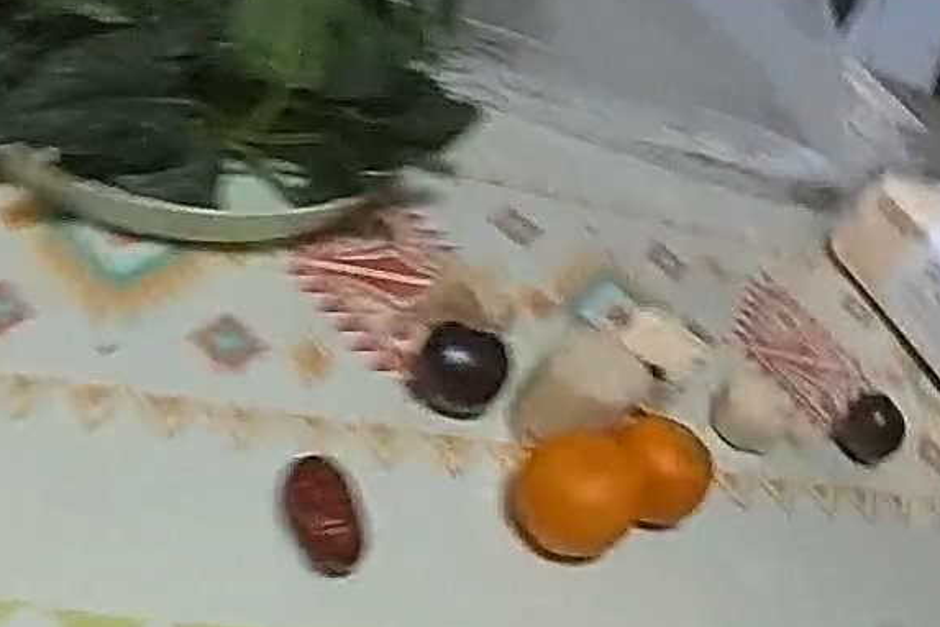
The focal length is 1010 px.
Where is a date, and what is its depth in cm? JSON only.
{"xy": [323, 514], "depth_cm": 25.1}
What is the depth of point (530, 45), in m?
0.451
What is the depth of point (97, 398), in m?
0.271
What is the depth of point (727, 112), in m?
0.476
